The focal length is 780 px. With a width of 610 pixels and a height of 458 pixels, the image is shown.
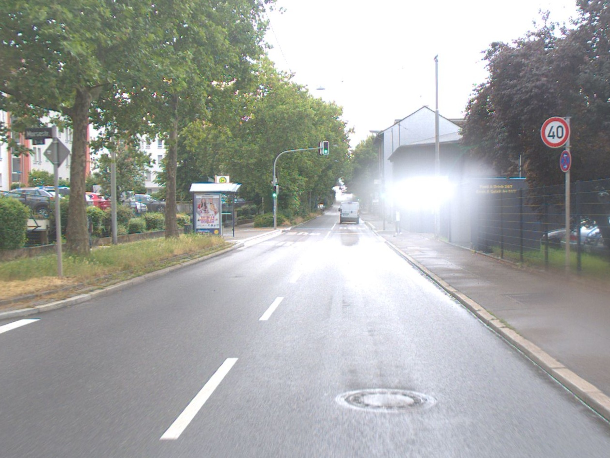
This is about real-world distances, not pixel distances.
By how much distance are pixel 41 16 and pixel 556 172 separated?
38.4 feet

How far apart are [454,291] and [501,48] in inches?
225

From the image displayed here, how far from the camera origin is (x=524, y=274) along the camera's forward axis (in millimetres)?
17001

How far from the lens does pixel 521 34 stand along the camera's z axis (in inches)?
687

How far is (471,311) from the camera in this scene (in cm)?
1243

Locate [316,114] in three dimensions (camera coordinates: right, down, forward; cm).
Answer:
(110, -1018, 7278)

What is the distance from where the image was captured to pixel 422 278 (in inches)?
719

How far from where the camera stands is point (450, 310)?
12.3 metres

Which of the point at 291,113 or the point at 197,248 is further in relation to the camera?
the point at 291,113

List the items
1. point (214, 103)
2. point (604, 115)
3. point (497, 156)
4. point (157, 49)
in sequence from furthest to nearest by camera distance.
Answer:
point (214, 103)
point (497, 156)
point (157, 49)
point (604, 115)

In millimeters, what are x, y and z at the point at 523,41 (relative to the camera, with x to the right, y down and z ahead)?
(4694, -3827, 16405)

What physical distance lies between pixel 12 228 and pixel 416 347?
2185 centimetres

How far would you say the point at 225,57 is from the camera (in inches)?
1086

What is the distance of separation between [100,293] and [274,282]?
13.9 ft

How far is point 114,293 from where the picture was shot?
1510cm

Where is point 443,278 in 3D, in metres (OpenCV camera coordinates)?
(3.13, 1.07, 17.48)

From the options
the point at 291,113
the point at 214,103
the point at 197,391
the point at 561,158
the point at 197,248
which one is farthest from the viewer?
the point at 291,113

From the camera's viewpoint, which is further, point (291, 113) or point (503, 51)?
point (291, 113)

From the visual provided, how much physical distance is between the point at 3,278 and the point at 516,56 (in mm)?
11542

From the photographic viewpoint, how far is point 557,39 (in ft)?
58.1

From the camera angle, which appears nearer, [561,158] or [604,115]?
[604,115]

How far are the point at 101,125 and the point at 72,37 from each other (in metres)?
9.20

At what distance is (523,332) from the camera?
9.58 meters
